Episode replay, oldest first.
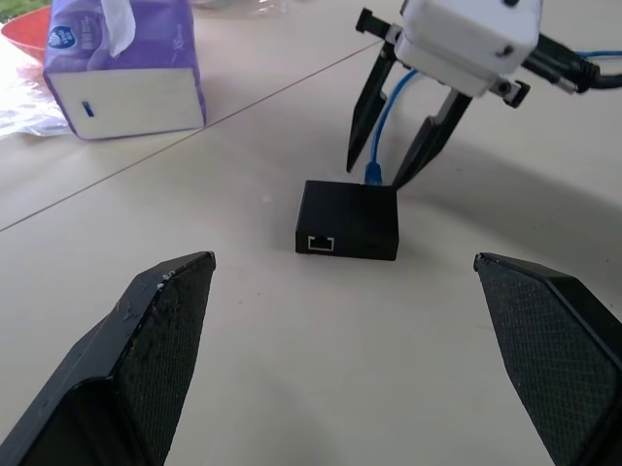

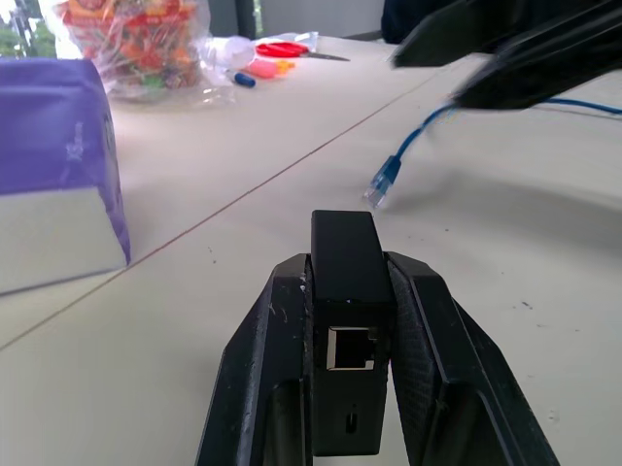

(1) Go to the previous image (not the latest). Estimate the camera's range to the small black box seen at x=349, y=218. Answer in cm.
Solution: Roughly 19.5 centimeters.
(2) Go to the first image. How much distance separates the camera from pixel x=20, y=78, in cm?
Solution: Looks like 28.5 centimeters.
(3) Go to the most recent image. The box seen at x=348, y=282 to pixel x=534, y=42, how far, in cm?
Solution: Best guess: 10.6 centimeters.
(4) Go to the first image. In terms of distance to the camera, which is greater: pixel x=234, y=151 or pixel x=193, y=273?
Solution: The more distant is pixel x=234, y=151.
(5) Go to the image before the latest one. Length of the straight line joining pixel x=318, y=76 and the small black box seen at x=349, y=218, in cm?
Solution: Looks like 17.8 centimeters.
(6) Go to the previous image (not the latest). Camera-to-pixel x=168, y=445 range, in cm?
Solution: 7.0 centimeters from the camera.
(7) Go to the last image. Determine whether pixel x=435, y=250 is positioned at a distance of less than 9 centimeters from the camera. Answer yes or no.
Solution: No.
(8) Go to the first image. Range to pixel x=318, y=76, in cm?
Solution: Its depth is about 32.0 centimeters.
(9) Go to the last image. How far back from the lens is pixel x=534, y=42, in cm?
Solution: Looks like 12.2 centimeters.
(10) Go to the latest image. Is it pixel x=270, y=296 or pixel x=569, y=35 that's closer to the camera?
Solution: Pixel x=270, y=296 sits closer.
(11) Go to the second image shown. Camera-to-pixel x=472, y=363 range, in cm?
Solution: About 6.1 centimeters from the camera.
